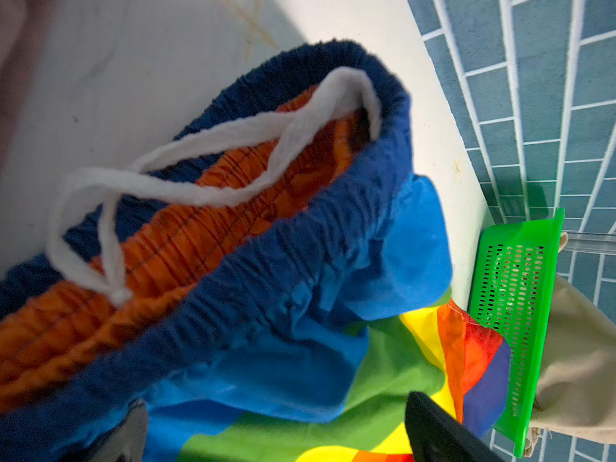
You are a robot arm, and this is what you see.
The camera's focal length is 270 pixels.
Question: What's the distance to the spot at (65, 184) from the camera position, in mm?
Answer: 67 mm.

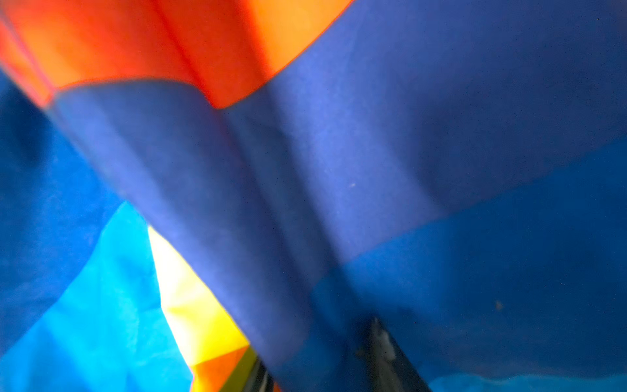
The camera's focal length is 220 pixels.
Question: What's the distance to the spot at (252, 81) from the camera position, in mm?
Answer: 72 mm.

